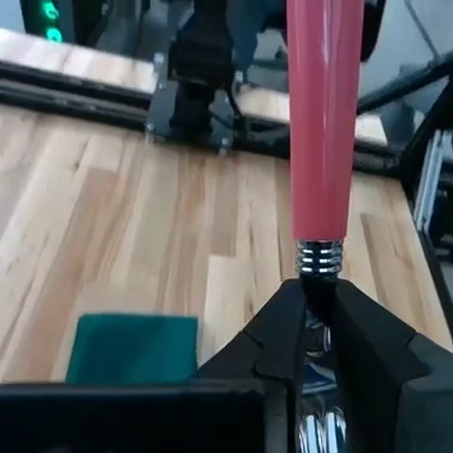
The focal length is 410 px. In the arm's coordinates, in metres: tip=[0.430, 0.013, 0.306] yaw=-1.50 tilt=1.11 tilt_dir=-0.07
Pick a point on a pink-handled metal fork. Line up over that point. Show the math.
Pink-handled metal fork: at (324, 112)
Spot straight below the gripper: (323, 301)
Offset right in the picture ≈ -0.015 m
Offset up in the picture ≈ 0.014 m
Picture right, in the arm's axes = (cos(yaw), sin(yaw)) = (cos(-1.50), sin(-1.50)) = (0.071, -0.997)
Picture up, in the arm's axes = (-sin(yaw), cos(yaw)) = (0.997, 0.071)
Move = offset right · picture right + offset up · picture up = -0.015 · (0.071, -0.997) + 0.014 · (0.997, 0.071) = (0.013, 0.016) m
New position = tip + move = (0.430, 0.013) + (0.013, 0.016) = (0.443, 0.029) m
Length of the move = √(0.013² + 0.016²) = 0.021 m
Lined up before moving (within 0.02 m)? 0.021 ≥ 0.02, so no
